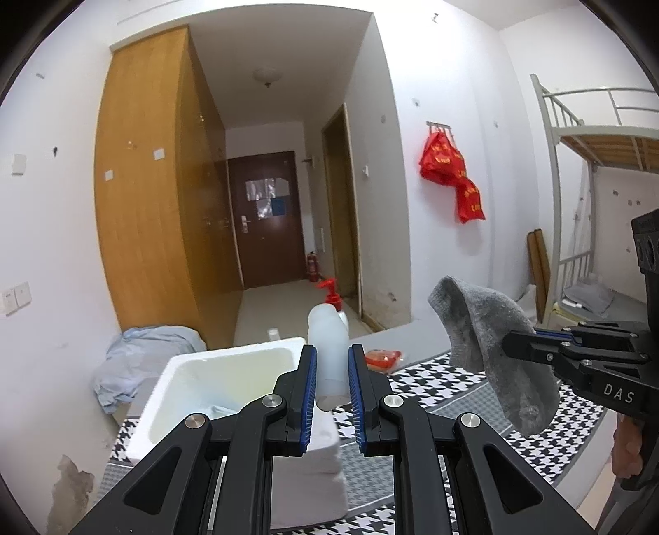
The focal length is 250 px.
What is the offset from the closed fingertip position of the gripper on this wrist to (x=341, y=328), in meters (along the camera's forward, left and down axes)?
(0.004, -0.005, -0.012)

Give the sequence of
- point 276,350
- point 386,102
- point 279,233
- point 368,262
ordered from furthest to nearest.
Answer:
point 279,233 → point 368,262 → point 386,102 → point 276,350

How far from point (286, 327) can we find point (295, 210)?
81.25 inches

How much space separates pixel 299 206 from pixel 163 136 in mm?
2848

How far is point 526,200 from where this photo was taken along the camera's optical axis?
164.9cm

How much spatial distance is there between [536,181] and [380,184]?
1.615 metres

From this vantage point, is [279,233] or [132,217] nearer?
[132,217]

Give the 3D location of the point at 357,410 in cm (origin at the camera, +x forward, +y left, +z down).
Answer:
(8.0, -0.9, 4.3)

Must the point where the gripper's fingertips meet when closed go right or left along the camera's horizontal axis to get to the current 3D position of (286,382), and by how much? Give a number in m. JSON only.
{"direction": "left", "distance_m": 0.018}

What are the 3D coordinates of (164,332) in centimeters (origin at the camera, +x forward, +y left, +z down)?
(118.1, 93.8, 26.2)

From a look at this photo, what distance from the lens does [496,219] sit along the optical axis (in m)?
1.584

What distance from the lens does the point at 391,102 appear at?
121.8 centimetres

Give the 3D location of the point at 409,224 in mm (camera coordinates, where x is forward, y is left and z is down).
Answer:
(1405, -457, -358)

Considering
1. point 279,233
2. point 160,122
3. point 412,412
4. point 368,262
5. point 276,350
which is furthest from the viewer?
point 279,233

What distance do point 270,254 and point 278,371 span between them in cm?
370.5

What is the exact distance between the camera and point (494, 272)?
169.7cm

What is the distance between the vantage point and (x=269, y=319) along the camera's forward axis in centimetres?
264.7

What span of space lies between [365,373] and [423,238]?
4.903ft

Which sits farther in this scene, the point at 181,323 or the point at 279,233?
the point at 279,233

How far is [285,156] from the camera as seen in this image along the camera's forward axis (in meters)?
3.506

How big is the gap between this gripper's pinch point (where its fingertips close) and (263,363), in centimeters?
18.5

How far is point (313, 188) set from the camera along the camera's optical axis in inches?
135.36

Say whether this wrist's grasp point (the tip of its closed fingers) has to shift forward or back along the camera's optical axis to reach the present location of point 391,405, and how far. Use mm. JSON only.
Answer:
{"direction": "back", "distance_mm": 54}

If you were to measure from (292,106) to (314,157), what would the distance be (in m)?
0.816

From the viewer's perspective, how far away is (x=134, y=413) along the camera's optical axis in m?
0.350

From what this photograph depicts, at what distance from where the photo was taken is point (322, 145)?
2665 mm

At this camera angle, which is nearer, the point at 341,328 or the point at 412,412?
the point at 412,412
